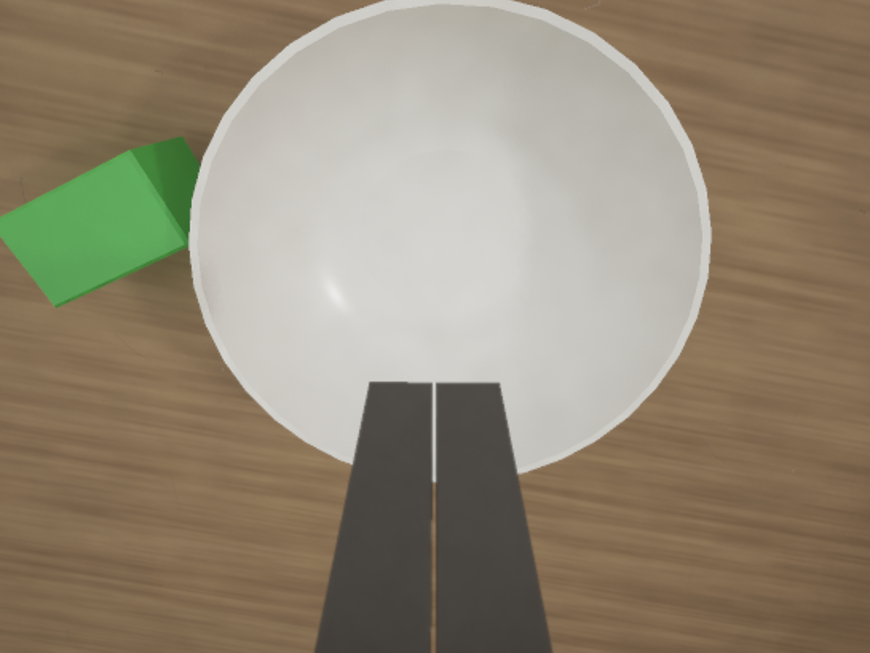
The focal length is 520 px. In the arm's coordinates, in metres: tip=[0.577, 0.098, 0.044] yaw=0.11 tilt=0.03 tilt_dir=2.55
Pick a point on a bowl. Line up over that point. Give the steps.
Bowl: pixel (450, 222)
Going straight down, the gripper lands at: (441, 231)
Offset right in the image ~ 0.005 m
Offset up in the image ~ 0.005 m
Image right, in the arm's axes = (cos(yaw), sin(yaw)) = (cos(0.11), sin(0.11)) = (0.994, 0.110)
Image up, in the arm's axes = (-sin(yaw), cos(yaw)) = (-0.110, 0.994)
Move = offset right * image right + offset up * image up = 0.005 * (0.994, 0.110) + 0.005 * (-0.110, 0.994) = (0.004, 0.006) m
Goal = tip + move = (0.577, 0.098) + (0.004, 0.006) = (0.581, 0.104) m
Distance to move = sqrt(0.004**2 + 0.006**2) = 0.007 m
Lined up already (within 0.02 m)? 0.007 < 0.02, so yes
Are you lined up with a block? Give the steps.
Block: pixel (106, 221)
Going straight down, the gripper lands at: (441, 231)
Offset right in the image ~ -0.127 m
Offset up in the image ~ 0.016 m
Image right, in the arm's axes = (cos(yaw), sin(yaw)) = (cos(0.11), sin(0.11)) = (0.994, 0.110)
Image up, in the arm's axes = (-sin(yaw), cos(yaw)) = (-0.110, 0.994)
Move = offset right * image right + offset up * image up = -0.127 * (0.994, 0.110) + 0.016 * (-0.110, 0.994) = (-0.128, 0.002) m
Goal = tip + move = (0.577, 0.098) + (-0.128, 0.002) = (0.449, 0.100) m
Distance to move = sqrt((-0.128)**2 + 0.002**2) = 0.128 m
Lined up (within 0.02 m)? 0.128 >= 0.02, so no
